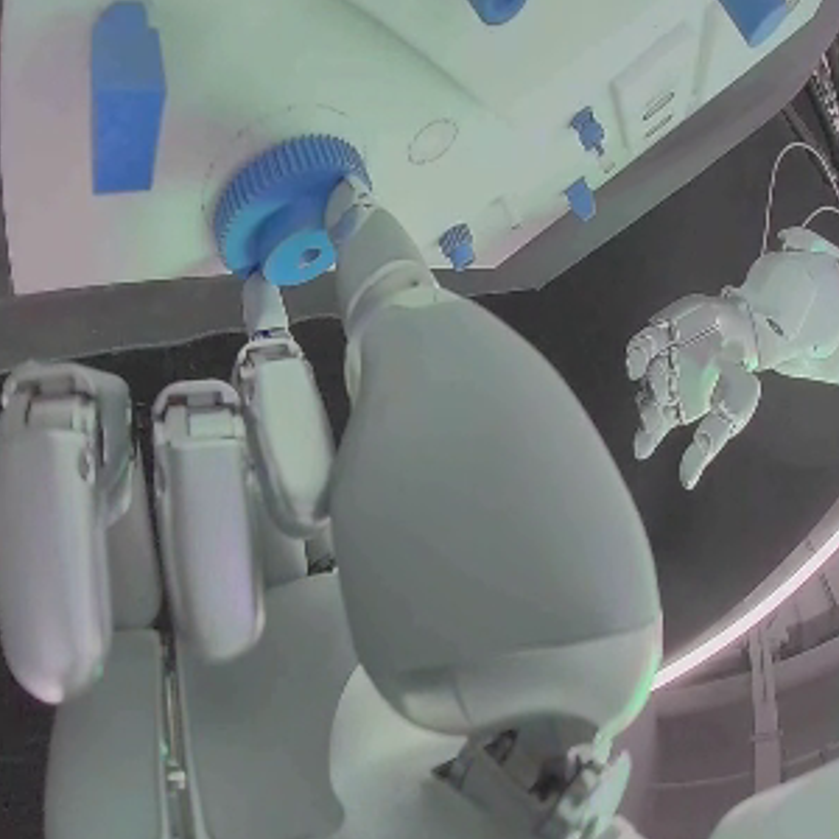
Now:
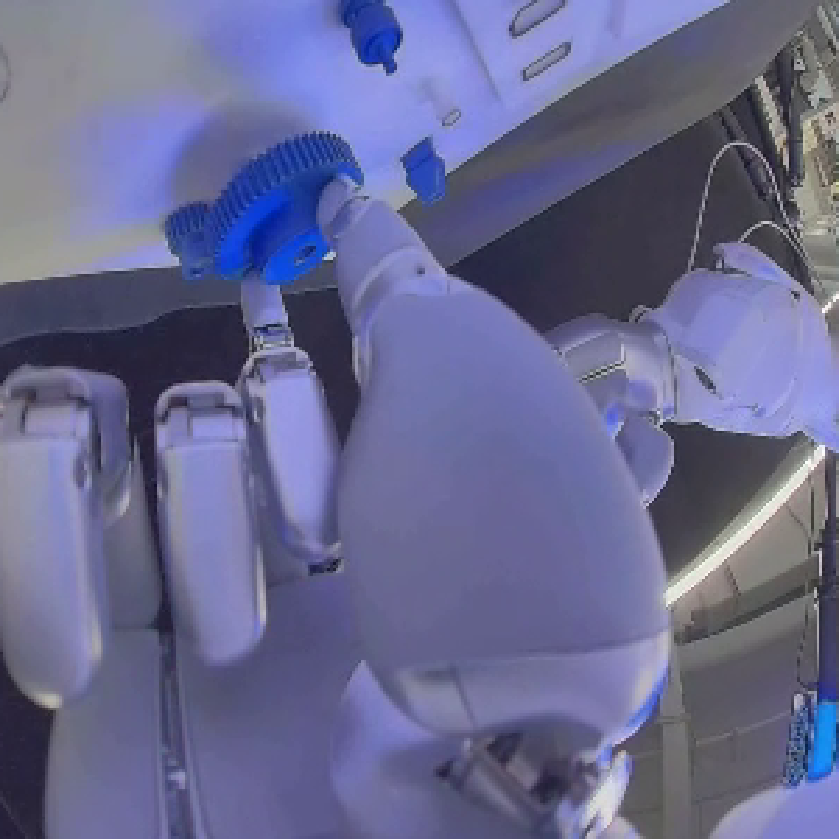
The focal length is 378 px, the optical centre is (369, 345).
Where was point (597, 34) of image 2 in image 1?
[686, 100]
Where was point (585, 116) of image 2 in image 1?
[676, 142]
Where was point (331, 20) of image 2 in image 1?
[567, 121]
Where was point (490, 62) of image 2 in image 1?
[631, 130]
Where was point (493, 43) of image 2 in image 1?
[634, 121]
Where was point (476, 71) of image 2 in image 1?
[619, 133]
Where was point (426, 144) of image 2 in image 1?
[583, 178]
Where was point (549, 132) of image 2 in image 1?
[651, 158]
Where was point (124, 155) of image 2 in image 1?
[455, 186]
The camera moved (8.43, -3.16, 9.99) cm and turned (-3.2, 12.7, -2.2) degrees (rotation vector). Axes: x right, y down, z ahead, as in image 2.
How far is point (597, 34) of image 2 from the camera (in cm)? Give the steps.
In image 1: (686, 100)
Lens distortion: too large to triangulate
Depth by eye ≈ 13.5 cm
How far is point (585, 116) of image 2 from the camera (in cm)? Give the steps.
In image 1: (676, 142)
Lens distortion: too large to triangulate
Depth by eye ≈ 24.6 cm
